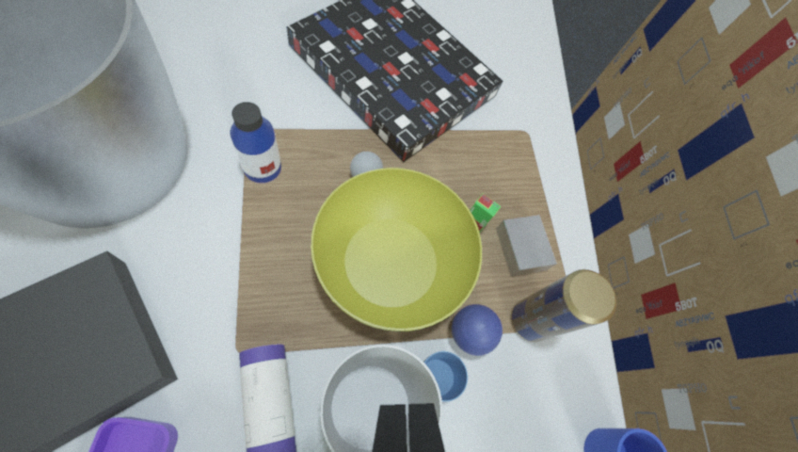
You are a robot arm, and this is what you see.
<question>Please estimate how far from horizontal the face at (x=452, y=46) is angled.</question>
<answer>approximately 0 degrees</answer>
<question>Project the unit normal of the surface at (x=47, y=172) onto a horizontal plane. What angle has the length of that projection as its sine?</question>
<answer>approximately 87 degrees</answer>
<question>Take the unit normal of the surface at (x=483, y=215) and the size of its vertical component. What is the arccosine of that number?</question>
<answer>approximately 89 degrees</answer>
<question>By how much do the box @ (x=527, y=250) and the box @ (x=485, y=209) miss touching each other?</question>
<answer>approximately 1.6 cm</answer>
